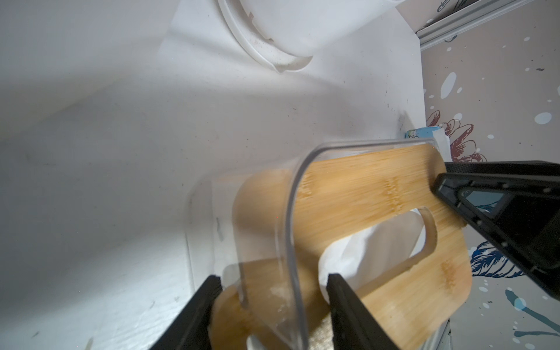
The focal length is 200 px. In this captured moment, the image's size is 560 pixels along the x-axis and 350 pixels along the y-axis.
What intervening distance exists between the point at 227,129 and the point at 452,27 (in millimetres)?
732

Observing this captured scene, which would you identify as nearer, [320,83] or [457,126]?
[320,83]

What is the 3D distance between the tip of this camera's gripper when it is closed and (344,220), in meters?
0.043

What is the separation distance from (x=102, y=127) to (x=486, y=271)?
802 mm

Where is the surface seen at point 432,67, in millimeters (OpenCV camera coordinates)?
(468, -291, 587)

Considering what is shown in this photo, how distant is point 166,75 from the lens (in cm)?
13.1

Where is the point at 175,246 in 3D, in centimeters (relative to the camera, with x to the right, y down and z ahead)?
(-6.6, 4.7, 12.9)

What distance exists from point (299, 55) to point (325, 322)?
0.179 m

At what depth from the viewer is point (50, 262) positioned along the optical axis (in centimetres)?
9.5

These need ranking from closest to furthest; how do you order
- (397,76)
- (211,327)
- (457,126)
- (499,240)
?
(211,327), (499,240), (397,76), (457,126)

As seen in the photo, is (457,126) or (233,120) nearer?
(233,120)

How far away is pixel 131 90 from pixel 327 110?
0.659ft

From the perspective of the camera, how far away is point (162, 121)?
12.9cm

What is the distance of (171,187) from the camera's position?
0.426 feet

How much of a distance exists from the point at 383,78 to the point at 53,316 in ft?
1.564

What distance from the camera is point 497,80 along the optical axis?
1.604 feet

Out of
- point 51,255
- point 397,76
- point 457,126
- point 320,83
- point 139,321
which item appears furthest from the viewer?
point 457,126

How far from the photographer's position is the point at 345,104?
276mm

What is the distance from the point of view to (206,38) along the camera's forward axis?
0.491 ft

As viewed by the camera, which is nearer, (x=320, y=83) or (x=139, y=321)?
(x=139, y=321)

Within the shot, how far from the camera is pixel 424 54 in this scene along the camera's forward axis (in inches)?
23.77

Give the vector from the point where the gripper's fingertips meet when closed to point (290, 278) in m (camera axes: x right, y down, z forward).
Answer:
(0.005, -0.012, -0.021)

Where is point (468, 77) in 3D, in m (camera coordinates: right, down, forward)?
(0.518, -0.237, 0.528)

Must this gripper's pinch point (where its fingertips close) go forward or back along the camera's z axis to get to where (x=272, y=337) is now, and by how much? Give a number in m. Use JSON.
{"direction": "back", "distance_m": 0.026}

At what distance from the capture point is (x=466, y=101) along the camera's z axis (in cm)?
53.1

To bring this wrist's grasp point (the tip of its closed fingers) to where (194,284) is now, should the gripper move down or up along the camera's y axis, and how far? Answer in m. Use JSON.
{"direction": "down", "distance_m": 0.023}

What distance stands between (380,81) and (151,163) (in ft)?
1.283
